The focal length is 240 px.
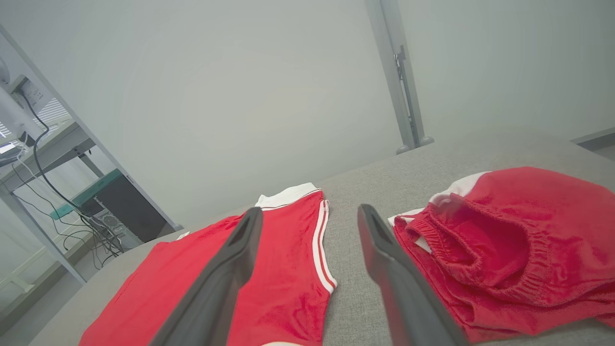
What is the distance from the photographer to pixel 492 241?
0.19 m

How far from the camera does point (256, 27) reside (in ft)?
1.91

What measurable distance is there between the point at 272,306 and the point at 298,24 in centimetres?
59.9

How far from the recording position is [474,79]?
22.54 inches

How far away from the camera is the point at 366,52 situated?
58.6 centimetres

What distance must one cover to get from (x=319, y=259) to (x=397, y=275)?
22.8 centimetres

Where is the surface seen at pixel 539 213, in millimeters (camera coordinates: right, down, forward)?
(191, 33, 185)

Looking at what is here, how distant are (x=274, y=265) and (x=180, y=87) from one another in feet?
1.95

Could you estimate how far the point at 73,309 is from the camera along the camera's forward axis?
51.9 cm

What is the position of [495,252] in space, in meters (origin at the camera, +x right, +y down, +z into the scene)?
(0.153, 0.065, 0.186)

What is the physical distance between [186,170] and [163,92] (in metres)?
0.26

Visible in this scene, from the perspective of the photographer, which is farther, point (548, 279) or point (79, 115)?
point (79, 115)

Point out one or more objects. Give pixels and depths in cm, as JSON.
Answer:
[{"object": "garment", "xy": [283, 269], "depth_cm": 28.8}]

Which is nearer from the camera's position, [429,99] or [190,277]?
[190,277]

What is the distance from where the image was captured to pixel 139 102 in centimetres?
68.3

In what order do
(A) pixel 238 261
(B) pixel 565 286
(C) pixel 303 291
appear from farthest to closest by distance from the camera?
1. (C) pixel 303 291
2. (B) pixel 565 286
3. (A) pixel 238 261

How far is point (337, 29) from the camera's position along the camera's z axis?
1.873 ft

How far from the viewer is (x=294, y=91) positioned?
25.53 inches
